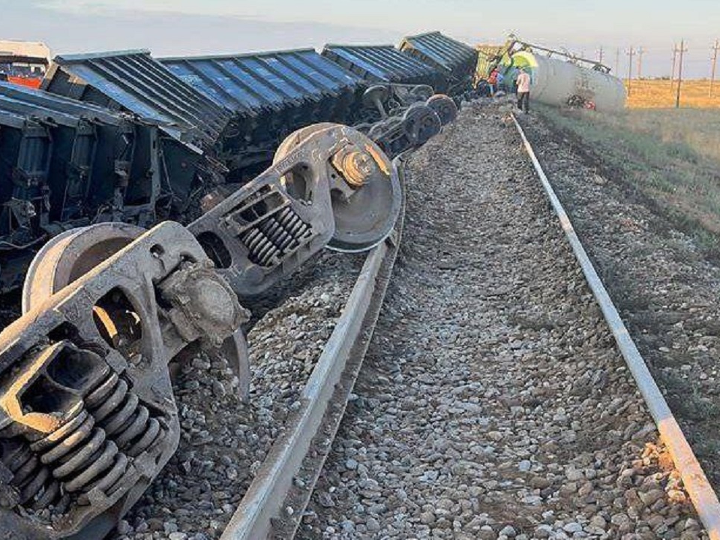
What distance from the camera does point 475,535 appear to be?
4.34 m

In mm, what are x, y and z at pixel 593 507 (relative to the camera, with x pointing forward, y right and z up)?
(4482, 1151, -1170)

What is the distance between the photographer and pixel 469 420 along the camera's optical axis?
18.7ft

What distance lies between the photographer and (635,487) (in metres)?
4.52

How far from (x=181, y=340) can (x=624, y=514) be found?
7.83 ft

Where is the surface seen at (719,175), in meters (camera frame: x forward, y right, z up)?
(21.49, 8.52, 2.23)

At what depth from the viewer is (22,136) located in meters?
7.28

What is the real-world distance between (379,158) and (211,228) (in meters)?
2.67

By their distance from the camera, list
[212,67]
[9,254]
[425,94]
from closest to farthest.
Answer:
1. [9,254]
2. [212,67]
3. [425,94]

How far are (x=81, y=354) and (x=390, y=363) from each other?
3.11m

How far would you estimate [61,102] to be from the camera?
28.5 ft

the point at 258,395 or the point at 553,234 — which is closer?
the point at 258,395

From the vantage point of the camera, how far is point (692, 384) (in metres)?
5.85

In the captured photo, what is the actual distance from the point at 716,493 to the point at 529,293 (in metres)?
4.13

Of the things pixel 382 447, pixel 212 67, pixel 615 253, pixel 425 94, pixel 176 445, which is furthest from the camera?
pixel 425 94

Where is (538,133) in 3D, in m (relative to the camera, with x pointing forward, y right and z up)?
(22.87, 4.47, 3.44)

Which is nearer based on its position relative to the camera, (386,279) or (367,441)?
(367,441)

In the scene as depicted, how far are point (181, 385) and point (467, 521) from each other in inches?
68.4

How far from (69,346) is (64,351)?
0.03m

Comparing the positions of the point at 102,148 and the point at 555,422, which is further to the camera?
the point at 102,148

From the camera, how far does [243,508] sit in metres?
3.97

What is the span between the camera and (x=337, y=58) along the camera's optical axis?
20.5 m

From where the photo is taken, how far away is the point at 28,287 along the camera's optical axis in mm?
4552
